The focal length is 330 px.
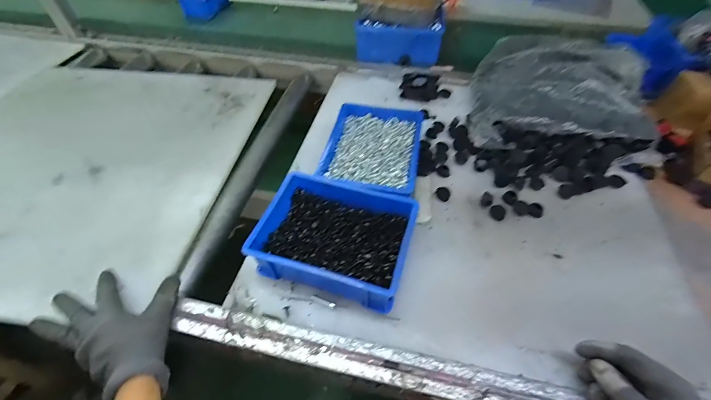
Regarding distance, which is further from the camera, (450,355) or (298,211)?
(298,211)

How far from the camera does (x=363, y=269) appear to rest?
1.356 feet

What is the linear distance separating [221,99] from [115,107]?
21.9 cm

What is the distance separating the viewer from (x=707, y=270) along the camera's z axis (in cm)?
45.0

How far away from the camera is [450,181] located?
0.554 m

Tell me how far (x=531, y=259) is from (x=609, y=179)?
21.8 cm

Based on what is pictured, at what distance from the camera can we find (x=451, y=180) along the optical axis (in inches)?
21.83

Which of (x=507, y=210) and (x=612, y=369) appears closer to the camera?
(x=612, y=369)

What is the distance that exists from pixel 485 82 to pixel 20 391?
4.465 ft

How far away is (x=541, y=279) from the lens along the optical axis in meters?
0.459

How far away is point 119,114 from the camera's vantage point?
675 mm

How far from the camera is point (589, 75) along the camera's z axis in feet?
1.993

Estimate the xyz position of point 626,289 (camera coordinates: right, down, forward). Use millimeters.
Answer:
(359, 118, 438)

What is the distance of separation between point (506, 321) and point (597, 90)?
0.439 metres

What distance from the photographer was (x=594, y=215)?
0.506 metres

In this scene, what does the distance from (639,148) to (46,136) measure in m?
1.074

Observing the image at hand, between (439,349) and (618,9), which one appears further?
(618,9)

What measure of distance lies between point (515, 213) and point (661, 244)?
19.6 cm

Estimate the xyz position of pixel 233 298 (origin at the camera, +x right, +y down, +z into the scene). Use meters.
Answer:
(-0.160, 0.129, 0.434)

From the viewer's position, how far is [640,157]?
22.04 inches

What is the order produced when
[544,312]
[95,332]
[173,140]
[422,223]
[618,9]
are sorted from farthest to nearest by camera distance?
1. [618,9]
2. [173,140]
3. [422,223]
4. [544,312]
5. [95,332]

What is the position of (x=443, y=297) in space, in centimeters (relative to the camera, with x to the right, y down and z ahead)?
(11.7, 12.8, 43.5)

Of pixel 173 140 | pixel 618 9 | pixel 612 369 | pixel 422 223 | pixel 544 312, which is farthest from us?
pixel 618 9
